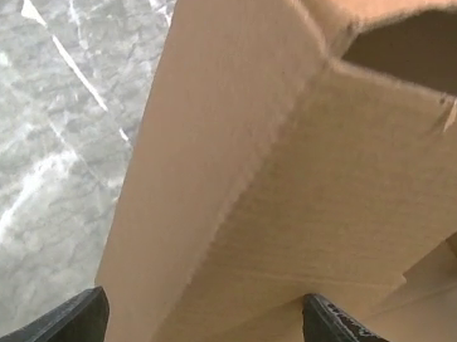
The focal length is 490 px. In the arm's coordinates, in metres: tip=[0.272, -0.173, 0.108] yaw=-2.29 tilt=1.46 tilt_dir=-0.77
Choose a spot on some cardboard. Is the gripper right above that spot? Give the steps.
Cardboard: at (351, 88)
Going straight down, the gripper lands at: (202, 304)
Gap right in the image: about -0.004 m
Gap up in the image: about 0.002 m
Image right, in the arm's axes = (cos(yaw), sin(yaw)) = (cos(-2.29), sin(-2.29)) = (-0.659, -0.752)
Image up, in the arm's axes = (-sin(yaw), cos(yaw)) = (0.752, -0.659)
Move = gap right * image right + gap up * image up = -0.004 * (-0.659, -0.752) + 0.002 * (0.752, -0.659) = (0.004, 0.002) m
Goal = tip + move = (0.272, -0.173) + (0.004, 0.002) = (0.276, -0.171) m
Length of the move = sqrt(0.004^2 + 0.002^2) = 0.004 m
Lined up (within 0.02 m)? 0.004 < 0.02, so yes
